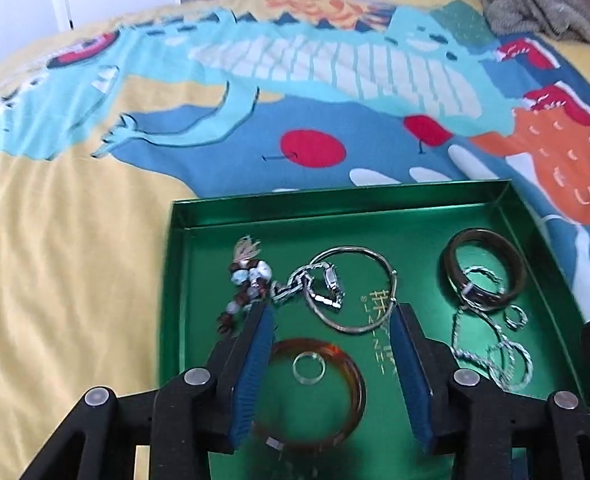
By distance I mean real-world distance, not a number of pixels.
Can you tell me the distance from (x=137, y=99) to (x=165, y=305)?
33.0 cm

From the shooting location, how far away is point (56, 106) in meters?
0.420

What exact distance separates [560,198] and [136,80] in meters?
0.581

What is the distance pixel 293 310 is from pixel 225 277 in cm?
5.7

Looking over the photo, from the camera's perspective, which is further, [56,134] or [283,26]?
[283,26]

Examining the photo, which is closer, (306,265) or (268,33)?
(306,265)

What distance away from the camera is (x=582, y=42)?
1.404 ft

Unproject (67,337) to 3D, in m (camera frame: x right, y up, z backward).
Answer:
(-0.178, -0.077, -0.219)

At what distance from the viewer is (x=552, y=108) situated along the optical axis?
1.205ft

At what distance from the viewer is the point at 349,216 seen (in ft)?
0.935

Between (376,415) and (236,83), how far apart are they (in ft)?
1.339

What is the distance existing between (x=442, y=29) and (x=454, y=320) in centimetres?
66.5

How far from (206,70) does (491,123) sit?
0.402 meters

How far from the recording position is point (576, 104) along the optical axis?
34.9cm

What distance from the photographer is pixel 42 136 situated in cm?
36.9

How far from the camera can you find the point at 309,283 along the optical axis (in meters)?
0.247

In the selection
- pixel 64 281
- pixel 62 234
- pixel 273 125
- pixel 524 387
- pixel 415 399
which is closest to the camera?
pixel 415 399

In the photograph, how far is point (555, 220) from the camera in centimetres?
25.7

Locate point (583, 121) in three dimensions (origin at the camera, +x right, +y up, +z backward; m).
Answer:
(0.390, 0.158, -0.326)

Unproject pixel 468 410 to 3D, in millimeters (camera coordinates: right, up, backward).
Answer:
(37, -38, -62)

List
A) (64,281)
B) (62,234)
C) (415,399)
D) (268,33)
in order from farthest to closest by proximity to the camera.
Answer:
(268,33), (62,234), (64,281), (415,399)

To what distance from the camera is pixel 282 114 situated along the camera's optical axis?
1.216 feet

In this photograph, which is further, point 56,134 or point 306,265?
point 56,134
